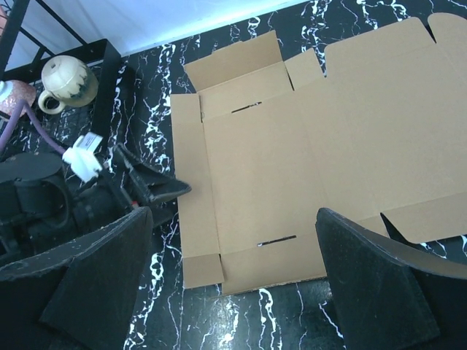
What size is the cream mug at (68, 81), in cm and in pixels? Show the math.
Real span ≈ 10.2 cm
Endpoints: (66, 105), (72, 57)
Span in the image = √((72 − 66)² + (105 − 57)²) = 48 px
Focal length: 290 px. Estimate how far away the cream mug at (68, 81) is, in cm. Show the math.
Depth = focal length × real span / span in the image = 290 × 10.2 / 48 = 61.6 cm
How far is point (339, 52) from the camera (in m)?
0.519
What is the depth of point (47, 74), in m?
0.592
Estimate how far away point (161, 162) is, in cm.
55.2
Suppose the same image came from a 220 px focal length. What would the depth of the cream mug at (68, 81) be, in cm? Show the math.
Depth = focal length × real span / span in the image = 220 × 10.2 / 48 = 46.8 cm
